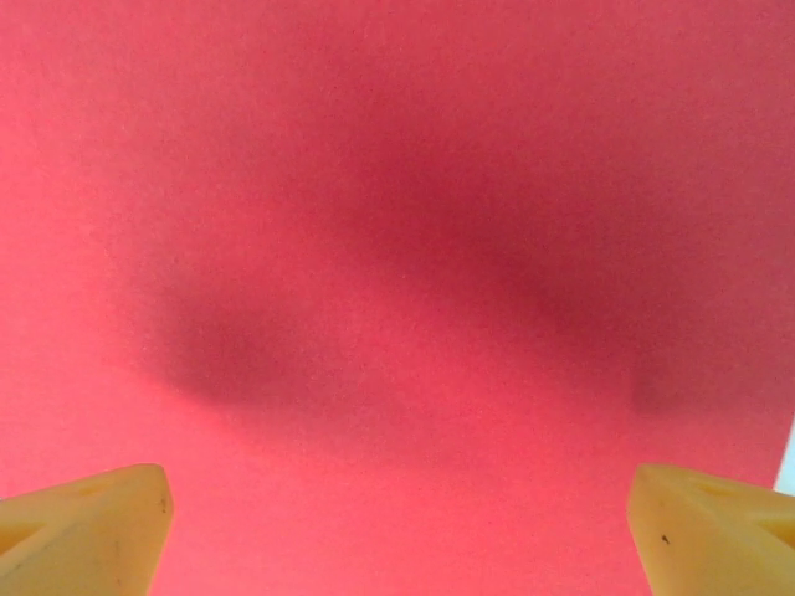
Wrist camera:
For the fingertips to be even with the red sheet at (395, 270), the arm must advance 2 centimeters.
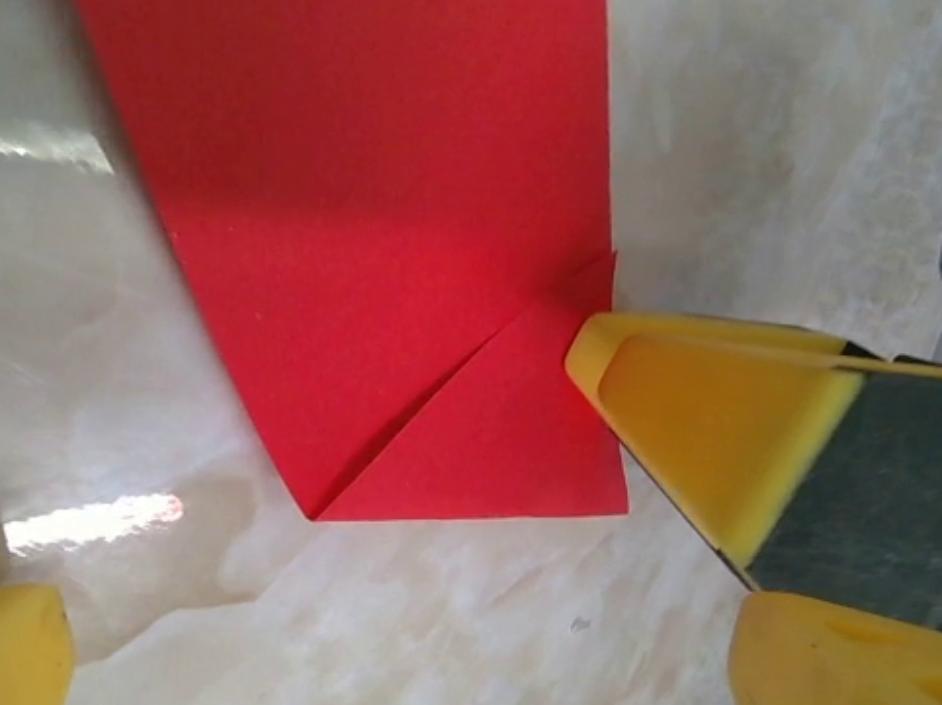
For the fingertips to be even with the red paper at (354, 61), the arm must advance 5 centimeters.
